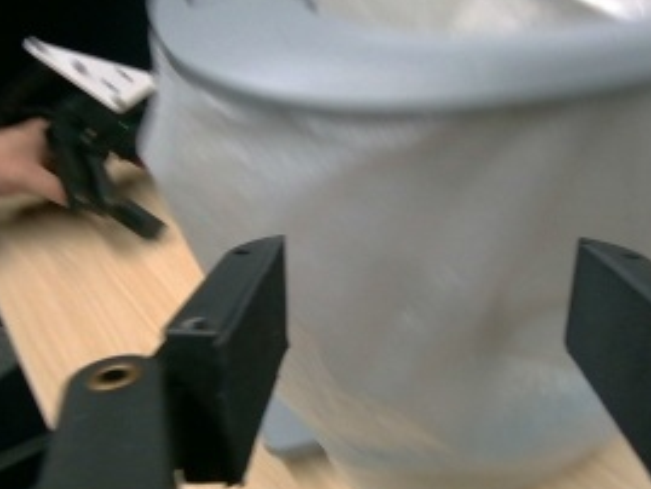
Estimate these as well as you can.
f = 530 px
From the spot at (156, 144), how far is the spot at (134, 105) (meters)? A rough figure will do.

My estimate is 0.35 m.

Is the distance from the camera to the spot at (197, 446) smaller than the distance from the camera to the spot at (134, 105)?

yes

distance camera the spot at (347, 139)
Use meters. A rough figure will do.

The camera is 0.11 m from the spot at (347, 139).

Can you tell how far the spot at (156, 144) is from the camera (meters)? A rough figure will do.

Its depth is about 0.14 m.

